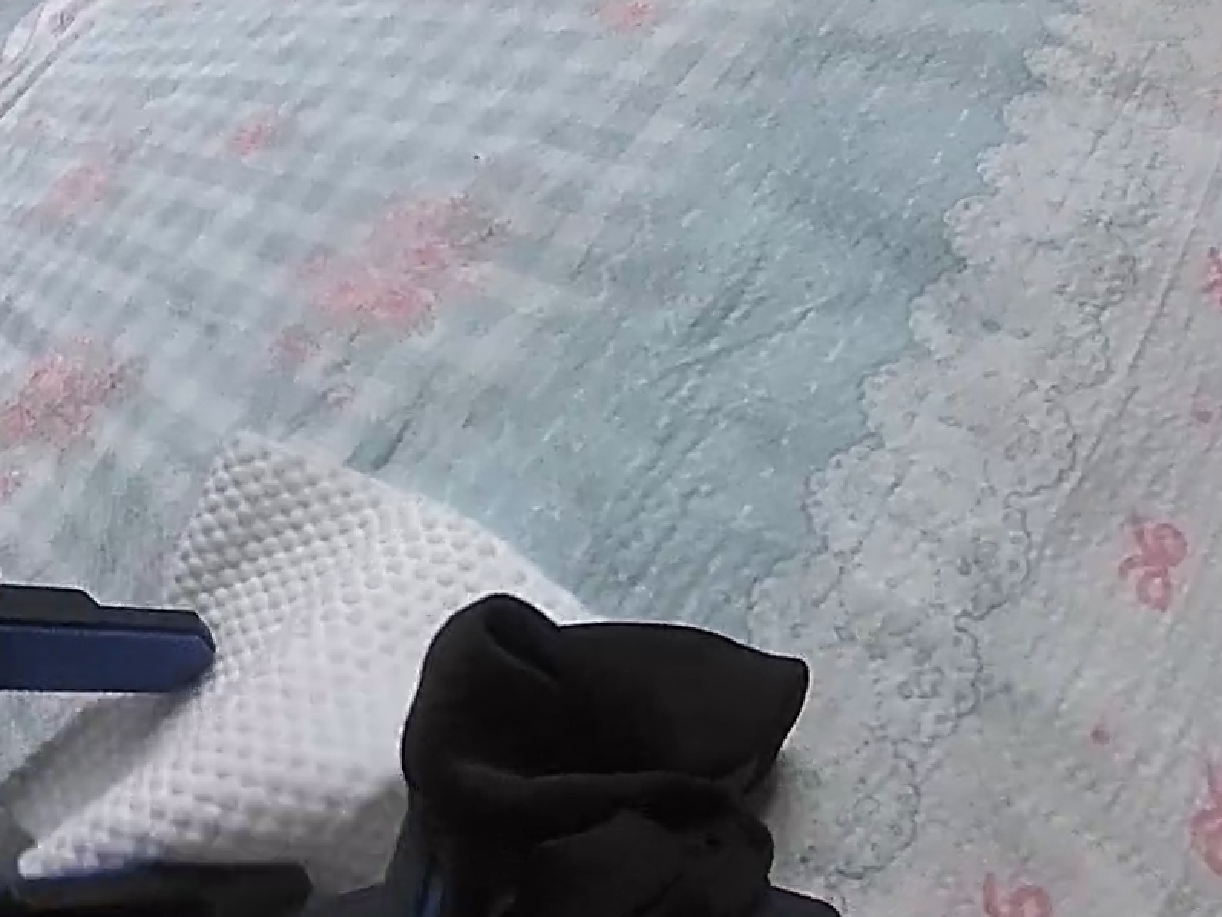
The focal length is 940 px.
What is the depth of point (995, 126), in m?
0.16
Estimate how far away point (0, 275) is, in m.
0.27
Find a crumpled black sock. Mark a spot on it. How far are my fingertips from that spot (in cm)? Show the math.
Where the fingertips would meet: pixel (574, 841), depth ≈ 12.9 cm
Crumpled black sock: pixel (598, 856), depth ≈ 9.3 cm
Forward = object depth − fingertip depth = 9.3 − 12.9 = -3.6 cm
Right of the fingertips ≈ 0.2 cm
Down from the fingertips ≈ -0.9 cm
Total distance = √(forward² + right² + down²) = √((-3.6)² + 0.2² + (-0.9)²) = 3.7 cm
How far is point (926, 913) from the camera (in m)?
0.11
